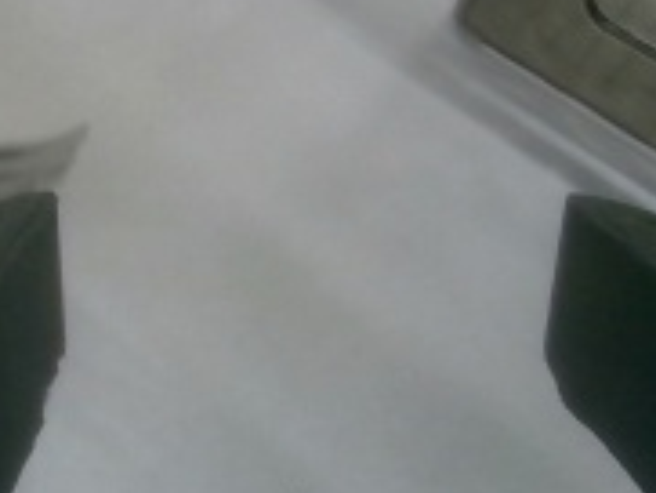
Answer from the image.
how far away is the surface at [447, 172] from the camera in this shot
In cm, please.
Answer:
21.7 cm.
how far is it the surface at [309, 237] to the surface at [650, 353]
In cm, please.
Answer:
12.6 cm.
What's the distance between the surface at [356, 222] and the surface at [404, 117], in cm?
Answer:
3.6 cm.
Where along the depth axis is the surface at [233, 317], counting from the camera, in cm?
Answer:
19.5 cm.
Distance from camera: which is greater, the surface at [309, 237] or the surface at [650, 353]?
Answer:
The surface at [309, 237].
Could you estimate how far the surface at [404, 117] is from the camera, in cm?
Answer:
22.3 cm.
